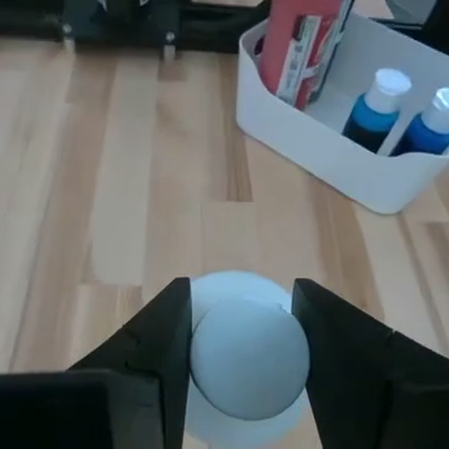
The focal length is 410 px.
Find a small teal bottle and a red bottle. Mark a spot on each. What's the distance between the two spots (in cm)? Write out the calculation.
Small teal bottle: pixel (429, 136), depth ≈ 29.8 cm
Red bottle: pixel (287, 49), depth ≈ 30.8 cm
Offset in the image plane ≈ 12.5 cm
Depth offset = 30.8 - 29.8 = 1.0 cm
Distance = √(offset in the image plane² + depth offset²) = √(12.5² + 1.0²) = 12.5 cm
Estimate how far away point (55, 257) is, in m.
0.296
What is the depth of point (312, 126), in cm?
32.9
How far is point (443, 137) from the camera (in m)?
0.295
